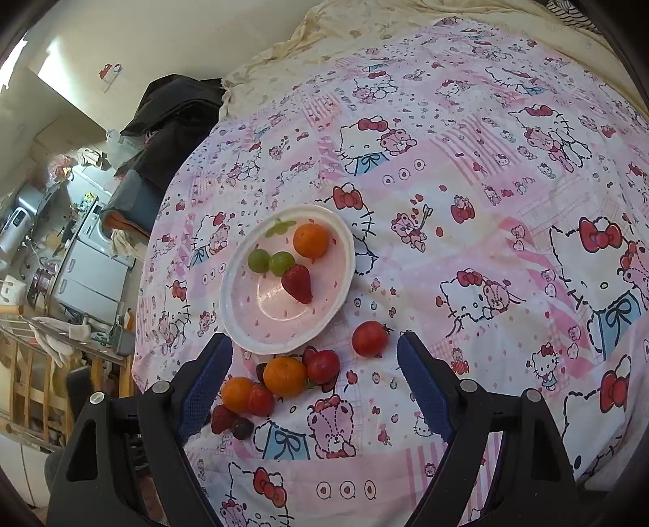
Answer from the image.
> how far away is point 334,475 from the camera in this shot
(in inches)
6.3 inches
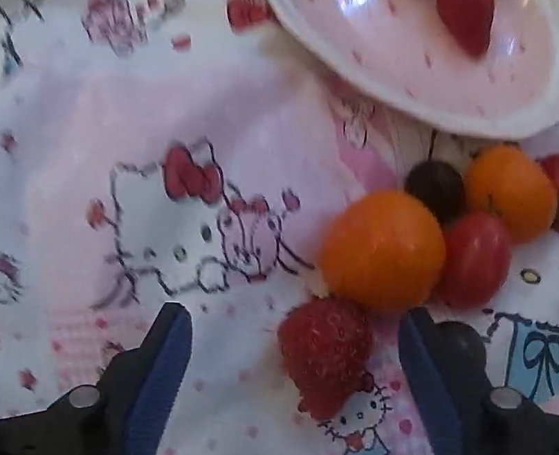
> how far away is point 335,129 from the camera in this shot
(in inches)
6.5 inches
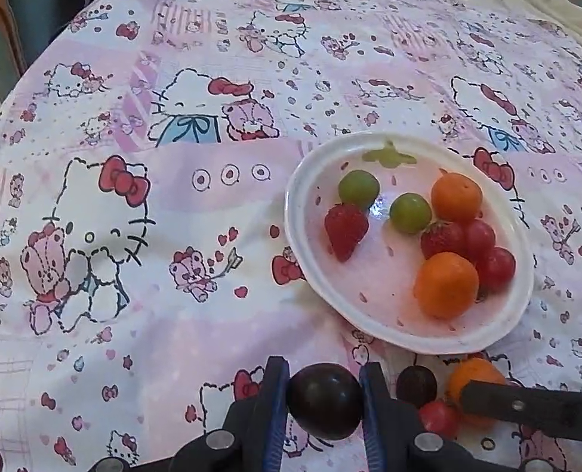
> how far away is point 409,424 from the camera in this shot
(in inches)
3.1 inches
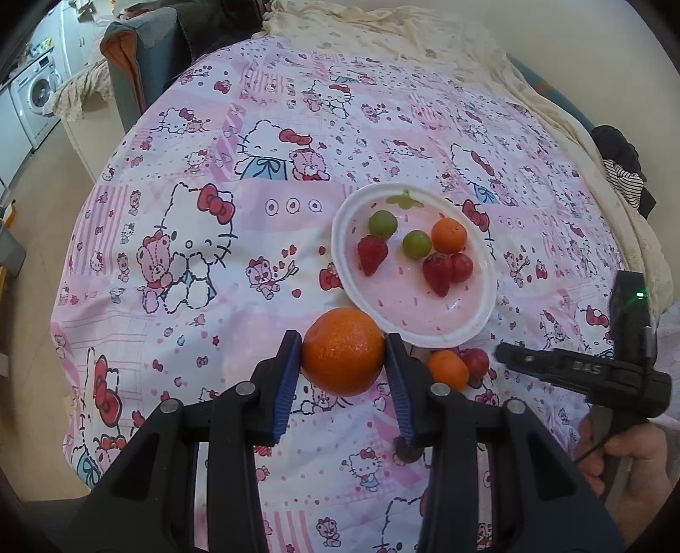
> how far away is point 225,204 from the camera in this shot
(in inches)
9.0 inches
